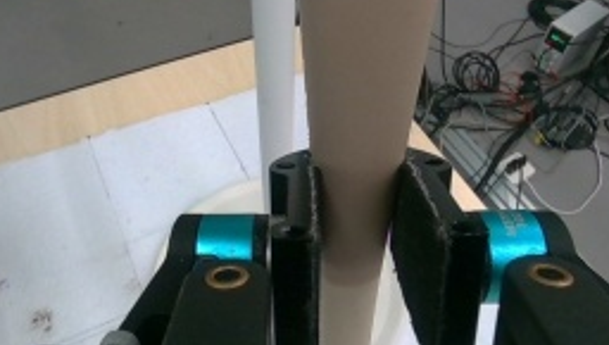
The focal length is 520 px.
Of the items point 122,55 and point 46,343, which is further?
point 122,55

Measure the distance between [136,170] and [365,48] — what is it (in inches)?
18.28

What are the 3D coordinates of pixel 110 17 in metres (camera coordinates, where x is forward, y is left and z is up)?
(1.689, 0.636, 0.508)

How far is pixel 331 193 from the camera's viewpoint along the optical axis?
0.310ft

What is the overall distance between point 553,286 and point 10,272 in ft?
1.539

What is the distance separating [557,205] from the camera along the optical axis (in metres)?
1.318

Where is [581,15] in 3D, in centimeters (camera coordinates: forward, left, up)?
(154.6, -83.1, 47.1)

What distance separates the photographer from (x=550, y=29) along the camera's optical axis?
153.4 centimetres

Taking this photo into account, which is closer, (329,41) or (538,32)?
(329,41)

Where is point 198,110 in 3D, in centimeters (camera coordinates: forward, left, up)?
(55.8, 11.4, 6.7)

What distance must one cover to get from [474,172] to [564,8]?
2.981ft

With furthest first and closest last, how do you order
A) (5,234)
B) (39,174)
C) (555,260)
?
1. (39,174)
2. (5,234)
3. (555,260)

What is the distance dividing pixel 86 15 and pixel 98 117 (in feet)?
4.308

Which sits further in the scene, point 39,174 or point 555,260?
point 39,174

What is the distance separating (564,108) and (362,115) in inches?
62.42

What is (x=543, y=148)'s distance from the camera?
1.431 metres

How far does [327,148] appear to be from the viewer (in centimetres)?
8.9

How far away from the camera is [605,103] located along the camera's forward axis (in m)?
1.547

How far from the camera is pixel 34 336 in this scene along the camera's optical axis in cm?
40.1

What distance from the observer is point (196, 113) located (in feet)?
1.818

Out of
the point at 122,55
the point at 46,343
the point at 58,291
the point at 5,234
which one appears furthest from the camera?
the point at 122,55

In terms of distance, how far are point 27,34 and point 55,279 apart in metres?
1.463

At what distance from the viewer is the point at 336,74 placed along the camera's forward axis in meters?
0.078
